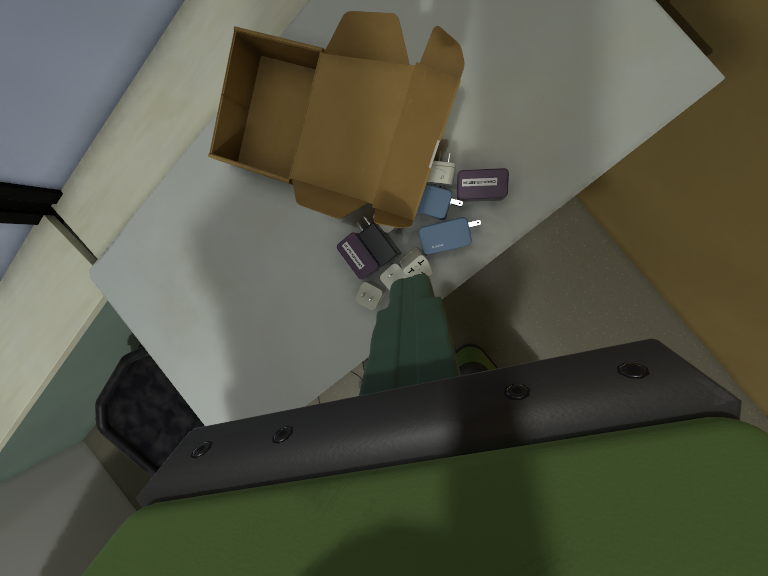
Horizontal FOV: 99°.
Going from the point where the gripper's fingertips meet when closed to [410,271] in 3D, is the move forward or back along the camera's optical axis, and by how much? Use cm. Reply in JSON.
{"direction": "forward", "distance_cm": 26.3}

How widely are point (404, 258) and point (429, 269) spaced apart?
0.124 feet

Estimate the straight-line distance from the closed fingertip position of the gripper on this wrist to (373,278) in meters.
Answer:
0.315

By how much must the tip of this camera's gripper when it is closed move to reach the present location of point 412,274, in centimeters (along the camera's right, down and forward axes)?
(2.2, -2.3, 26.5)

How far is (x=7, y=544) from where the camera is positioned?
1321 millimetres

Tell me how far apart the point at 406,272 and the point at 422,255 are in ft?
0.104

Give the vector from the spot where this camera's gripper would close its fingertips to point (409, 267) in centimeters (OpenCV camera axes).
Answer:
(1.7, -3.2, 25.8)

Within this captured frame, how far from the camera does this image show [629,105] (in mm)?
399

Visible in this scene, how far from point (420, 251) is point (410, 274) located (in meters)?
0.034

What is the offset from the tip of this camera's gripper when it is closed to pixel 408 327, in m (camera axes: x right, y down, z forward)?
(-0.008, 0.011, -0.059)

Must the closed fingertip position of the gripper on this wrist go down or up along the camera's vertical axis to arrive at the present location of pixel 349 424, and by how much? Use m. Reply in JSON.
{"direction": "down", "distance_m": 0.024}

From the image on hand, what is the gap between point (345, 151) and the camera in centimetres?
40.6

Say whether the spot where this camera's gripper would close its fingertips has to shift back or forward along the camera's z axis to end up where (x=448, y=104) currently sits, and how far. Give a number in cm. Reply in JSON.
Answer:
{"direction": "forward", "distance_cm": 19.2}

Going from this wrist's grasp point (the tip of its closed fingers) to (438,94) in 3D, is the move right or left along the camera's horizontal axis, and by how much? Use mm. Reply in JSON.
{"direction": "right", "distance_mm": 45}

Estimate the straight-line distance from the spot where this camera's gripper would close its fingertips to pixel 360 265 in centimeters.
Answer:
28.9

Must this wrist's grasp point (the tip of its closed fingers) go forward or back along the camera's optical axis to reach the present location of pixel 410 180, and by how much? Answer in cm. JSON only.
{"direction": "forward", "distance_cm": 20.8}

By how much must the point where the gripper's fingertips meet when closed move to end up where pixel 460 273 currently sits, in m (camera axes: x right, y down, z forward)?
(0.092, -0.025, 0.283)

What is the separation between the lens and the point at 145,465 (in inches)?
42.43

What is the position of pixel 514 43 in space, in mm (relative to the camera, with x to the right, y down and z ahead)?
(166, -310, 417)

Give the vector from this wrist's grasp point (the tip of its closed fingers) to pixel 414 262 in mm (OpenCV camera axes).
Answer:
(24, -39, 255)
